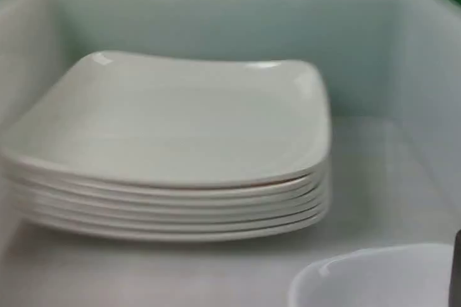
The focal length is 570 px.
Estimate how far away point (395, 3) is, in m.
0.601
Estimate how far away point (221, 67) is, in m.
0.595
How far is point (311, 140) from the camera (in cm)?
45.6
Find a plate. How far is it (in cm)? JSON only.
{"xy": [144, 119], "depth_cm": 53.0}
